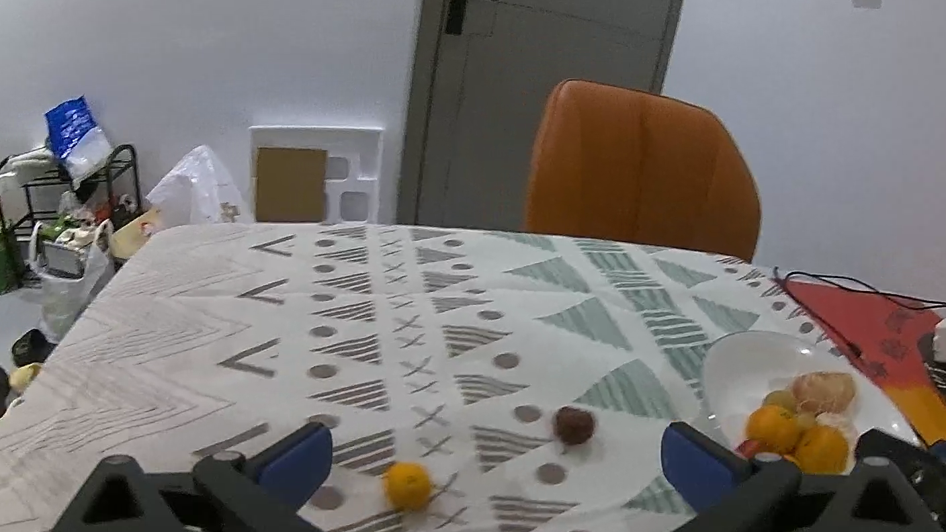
Operator: If this photo were printed on thin paper and held up to a light, would the dark red fruit seen at (574, 424) look to the right or left of the small orange fruit seen at (408, 485) when seen from the front?
Robot: right
Operator: In a vertically flipped version of this photo, is the rack seen at (134, 178) on the left or right?
Robot: left
